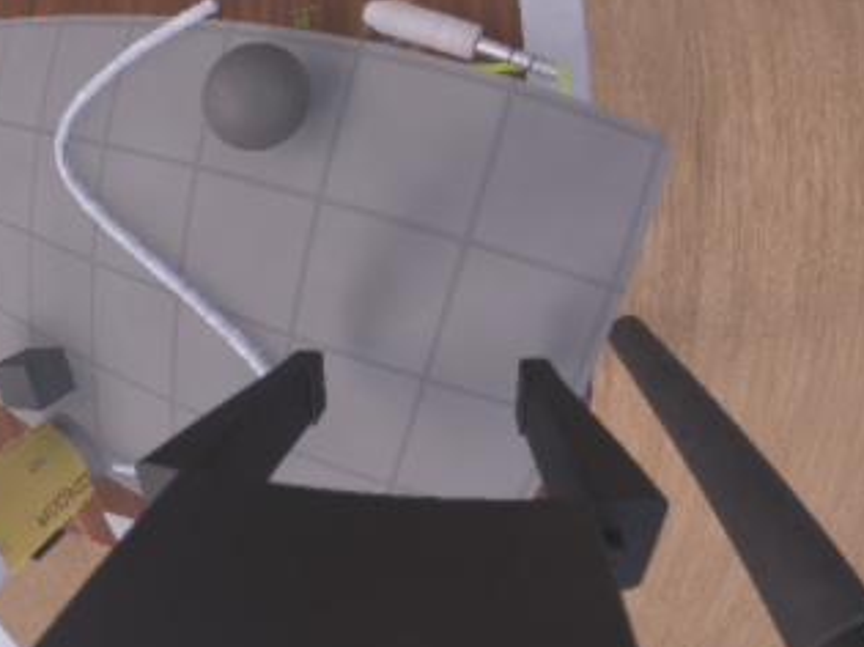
<question>The ball located at (256, 97) sits on which side of the fingers, left or right?</question>
<answer>Pretty sure it's left.</answer>
<question>Up or down, going by the wrist camera, to point the end effector at the block located at (34, 379)?</question>
<answer>Go down.</answer>
<question>From the wrist cam's point of view, where is the plug located at (448, 34) relative to the gripper's aim, horizontally and vertically?</question>
<answer>Needs 0.010 m right and 0.123 m up to point at the plug located at (448, 34).</answer>
<question>Distance of pixel (102, 530) from the gripper fingertips?</question>
<answer>The gap is 0.291 m.</answer>
<question>Gripper aimed at pixel (245, 374), within 0.05 m? (Y/N)</question>
<answer>N</answer>
<question>How far forward until the jaws are level with pixel (242, 374)?</question>
<answer>0.027 m or so.</answer>
<question>How far do I need to slide sideways to line up with the block located at (34, 379)?</question>
<answer>My estimate is 0.213 m left.</answer>
